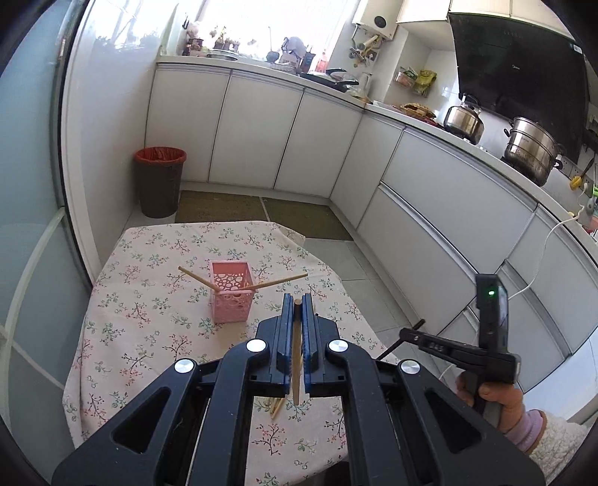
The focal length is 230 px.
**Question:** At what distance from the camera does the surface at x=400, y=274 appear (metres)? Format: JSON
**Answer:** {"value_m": 0.960}

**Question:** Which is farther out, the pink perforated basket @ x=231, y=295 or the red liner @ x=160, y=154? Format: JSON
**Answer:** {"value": "red liner"}

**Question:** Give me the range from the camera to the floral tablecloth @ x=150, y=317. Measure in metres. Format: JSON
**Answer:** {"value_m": 0.352}

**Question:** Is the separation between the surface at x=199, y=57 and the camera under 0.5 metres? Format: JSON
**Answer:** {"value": false}

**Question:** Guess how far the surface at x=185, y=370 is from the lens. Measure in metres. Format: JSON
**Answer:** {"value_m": 0.063}

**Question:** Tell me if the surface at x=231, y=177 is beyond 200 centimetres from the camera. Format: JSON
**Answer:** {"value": false}

